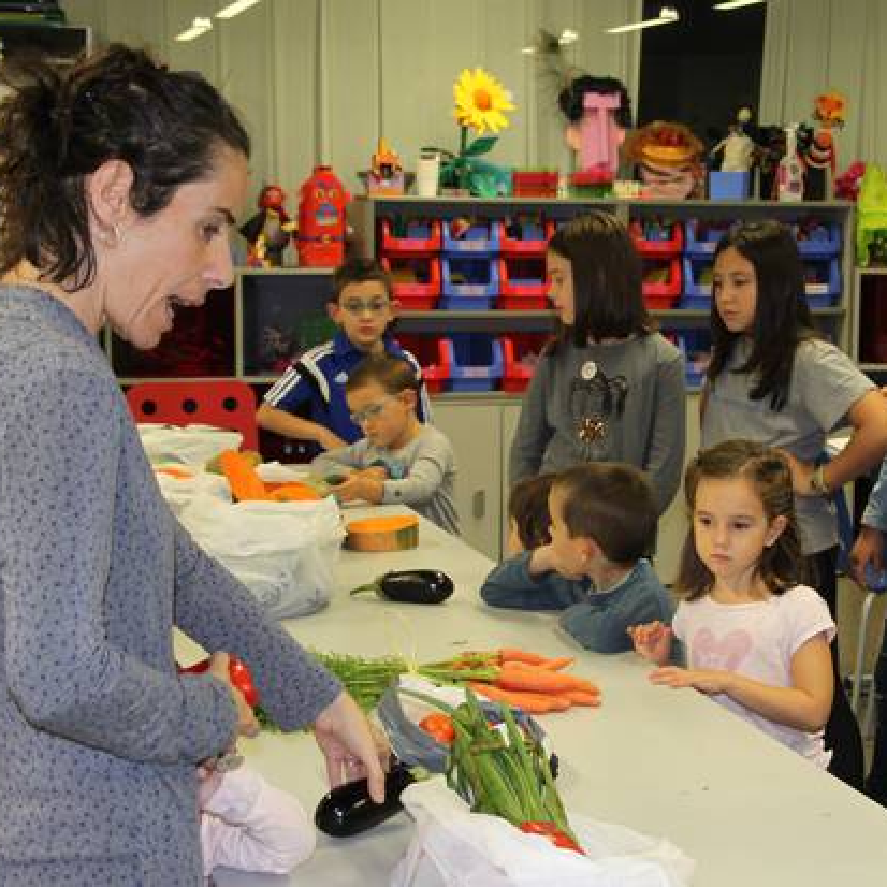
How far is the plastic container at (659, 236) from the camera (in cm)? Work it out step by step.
Edges: (628, 230), (683, 230)
Physical size ≈ 22.4 cm
Size in the image = 683 − 628 = 55 px
Focal length ≈ 1580 px
Distance from the camera = focal length × physical size / size in the image = 1580 × 22.4 / 55 = 643.5 cm
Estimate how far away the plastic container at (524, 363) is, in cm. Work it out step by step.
Edges: (517, 333), (517, 393)
Physical size ≈ 23.8 cm
Size in the image = 393 − 333 = 60 px
Distance from the camera = focal length × physical size / size in the image = 1580 × 23.8 / 60 = 626.7 cm
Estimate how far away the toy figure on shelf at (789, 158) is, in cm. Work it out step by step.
Edges: (791, 123), (789, 202)
Physical size ≈ 32.3 cm
Size in the image = √((791 − 789)² + (202 − 123)²) = 79 px
Distance from the camera = focal length × physical size / size in the image = 1580 × 32.3 / 79 = 646.0 cm
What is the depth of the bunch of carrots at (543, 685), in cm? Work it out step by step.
Edges: (472, 681), (600, 703)
Physical size ≈ 17.2 cm
Size in the image = √((600 − 472)² + (703 − 681)²) = 130 px
Distance from the camera = focal length × physical size / size in the image = 1580 × 17.2 / 130 = 209.0 cm
